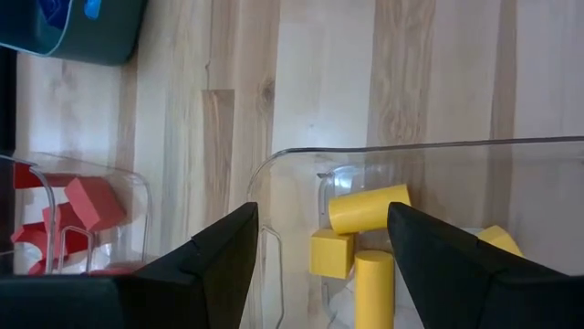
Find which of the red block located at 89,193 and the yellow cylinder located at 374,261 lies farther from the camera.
the red block
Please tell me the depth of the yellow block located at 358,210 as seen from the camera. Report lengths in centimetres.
roughly 22.6 centimetres
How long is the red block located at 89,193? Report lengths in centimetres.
roughly 6.4 centimetres
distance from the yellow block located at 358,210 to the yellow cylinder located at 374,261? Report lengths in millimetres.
roughly 43 millimetres
